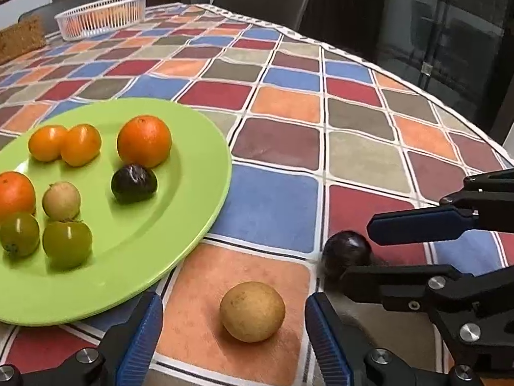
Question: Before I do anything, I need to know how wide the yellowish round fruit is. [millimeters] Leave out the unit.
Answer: 29

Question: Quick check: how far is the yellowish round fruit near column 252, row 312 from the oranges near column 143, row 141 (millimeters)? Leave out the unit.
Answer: 131

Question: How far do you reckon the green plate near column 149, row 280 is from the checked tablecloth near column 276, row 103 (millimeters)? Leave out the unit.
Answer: 228

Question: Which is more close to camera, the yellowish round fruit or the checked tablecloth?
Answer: yellowish round fruit

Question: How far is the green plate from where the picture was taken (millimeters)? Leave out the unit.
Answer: 132

